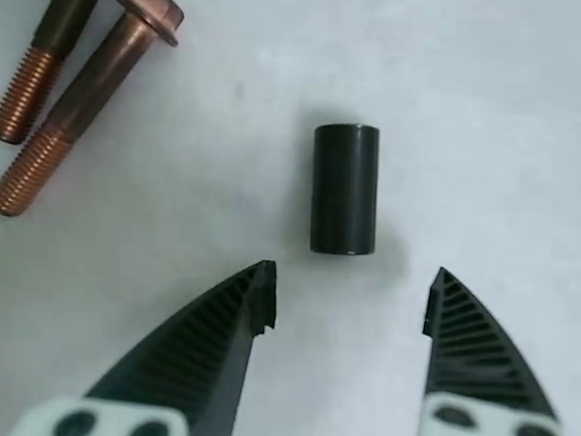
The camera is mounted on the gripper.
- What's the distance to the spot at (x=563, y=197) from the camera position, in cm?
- It's about 13.3 centimetres away.
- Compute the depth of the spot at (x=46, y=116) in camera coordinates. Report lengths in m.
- About 0.132 metres.
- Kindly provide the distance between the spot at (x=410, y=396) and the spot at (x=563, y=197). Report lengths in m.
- Approximately 0.075 metres.
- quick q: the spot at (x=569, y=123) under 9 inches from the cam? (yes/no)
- yes
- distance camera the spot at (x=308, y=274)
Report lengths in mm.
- The depth is 134 millimetres.
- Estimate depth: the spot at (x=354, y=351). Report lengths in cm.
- The spot at (x=354, y=351) sits about 13.5 centimetres away.
